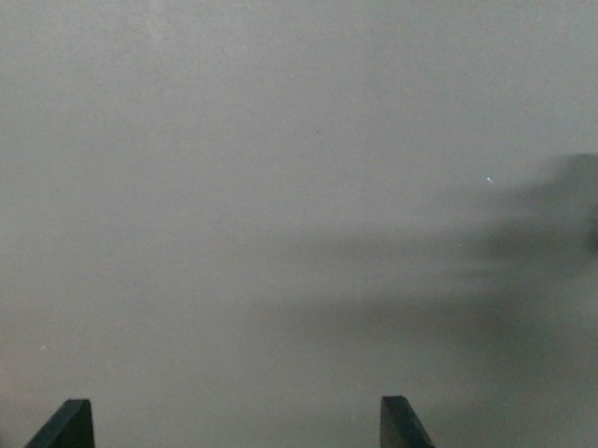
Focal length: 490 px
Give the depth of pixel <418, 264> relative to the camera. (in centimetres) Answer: 55.0 centimeters
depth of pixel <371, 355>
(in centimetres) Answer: 57.2 centimeters
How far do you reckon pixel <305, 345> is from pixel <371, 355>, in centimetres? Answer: 7.8 centimeters
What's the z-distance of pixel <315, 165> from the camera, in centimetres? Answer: 52.1 centimeters
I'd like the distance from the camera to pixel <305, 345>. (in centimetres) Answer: 56.7 centimeters
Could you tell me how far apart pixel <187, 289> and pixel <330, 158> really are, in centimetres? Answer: 21.5 centimeters
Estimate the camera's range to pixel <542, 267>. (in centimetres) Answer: 55.6 centimeters
